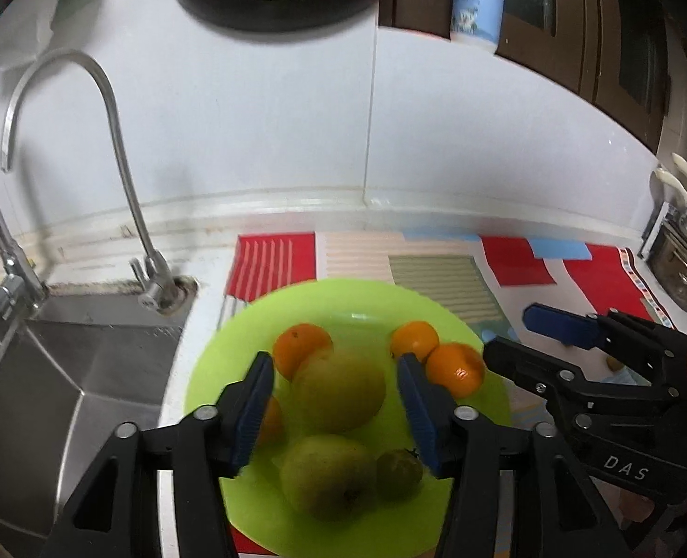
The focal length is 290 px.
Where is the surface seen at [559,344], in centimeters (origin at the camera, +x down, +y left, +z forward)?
(6.6, -22.4, 22.8)

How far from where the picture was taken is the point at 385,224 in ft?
1.094

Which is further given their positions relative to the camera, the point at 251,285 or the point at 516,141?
the point at 516,141

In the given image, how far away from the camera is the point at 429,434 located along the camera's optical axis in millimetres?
72

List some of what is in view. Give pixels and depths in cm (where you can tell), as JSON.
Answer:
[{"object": "small dark green fruit", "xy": [399, 474], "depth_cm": 12.6}, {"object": "bottle", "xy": [476, 5]}, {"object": "lime-green plate", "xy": [333, 297], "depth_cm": 24.4}, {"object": "steel sink", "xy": [50, 379]}]

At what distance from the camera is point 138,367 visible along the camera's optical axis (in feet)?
0.693

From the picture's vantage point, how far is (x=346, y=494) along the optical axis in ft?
0.343

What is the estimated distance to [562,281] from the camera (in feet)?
1.010

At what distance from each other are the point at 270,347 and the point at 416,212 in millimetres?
230

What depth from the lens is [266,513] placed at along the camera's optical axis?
0.365 ft

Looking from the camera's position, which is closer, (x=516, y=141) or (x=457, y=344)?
(x=457, y=344)

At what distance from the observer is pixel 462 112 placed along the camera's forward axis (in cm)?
26.2

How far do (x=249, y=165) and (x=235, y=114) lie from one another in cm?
6.0

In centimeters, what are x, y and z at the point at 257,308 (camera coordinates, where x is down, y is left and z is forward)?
(2.4, 7.0, 22.3)

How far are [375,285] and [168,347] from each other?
20.6 centimetres

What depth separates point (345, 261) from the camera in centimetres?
29.9

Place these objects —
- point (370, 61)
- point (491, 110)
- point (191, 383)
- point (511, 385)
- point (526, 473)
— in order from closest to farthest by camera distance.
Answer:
point (526, 473)
point (191, 383)
point (511, 385)
point (370, 61)
point (491, 110)

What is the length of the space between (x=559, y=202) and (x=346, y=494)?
474 millimetres
